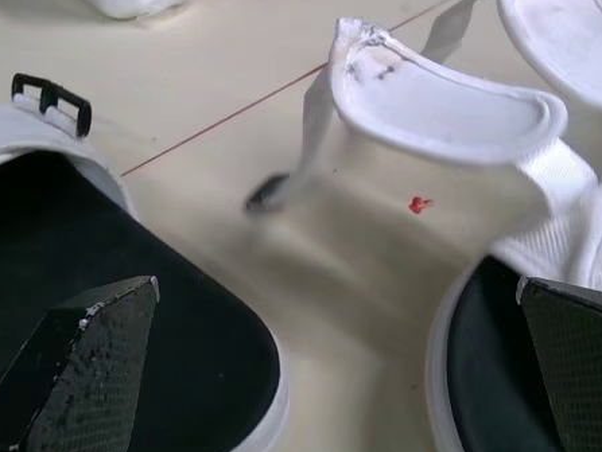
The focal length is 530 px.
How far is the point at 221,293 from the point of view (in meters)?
0.194

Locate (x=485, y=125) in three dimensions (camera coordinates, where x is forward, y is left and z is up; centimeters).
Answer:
(16.2, -5.6, 3.0)

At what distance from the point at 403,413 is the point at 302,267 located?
0.245 feet

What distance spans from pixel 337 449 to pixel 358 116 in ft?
0.340

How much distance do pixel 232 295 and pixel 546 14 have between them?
6.05 inches

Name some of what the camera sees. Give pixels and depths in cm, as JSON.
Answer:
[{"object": "black buckle", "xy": [50, 101], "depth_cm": 22.5}]

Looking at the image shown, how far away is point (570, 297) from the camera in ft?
0.279

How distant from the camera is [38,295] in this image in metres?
0.185

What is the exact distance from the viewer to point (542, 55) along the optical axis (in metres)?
0.186

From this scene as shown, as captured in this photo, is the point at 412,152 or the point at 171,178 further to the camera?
the point at 171,178

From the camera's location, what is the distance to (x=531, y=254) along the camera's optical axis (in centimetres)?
16.3

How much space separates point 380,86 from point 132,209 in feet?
0.391

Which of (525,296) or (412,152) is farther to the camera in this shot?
(412,152)

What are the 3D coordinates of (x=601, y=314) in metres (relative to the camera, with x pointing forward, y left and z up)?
(0.075, -0.043, -0.013)

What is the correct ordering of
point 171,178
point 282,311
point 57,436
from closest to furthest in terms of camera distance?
point 57,436 → point 282,311 → point 171,178

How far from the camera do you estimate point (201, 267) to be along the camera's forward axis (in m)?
0.219

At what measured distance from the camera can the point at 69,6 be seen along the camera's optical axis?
1.459 feet

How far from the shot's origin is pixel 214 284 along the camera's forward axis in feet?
0.649
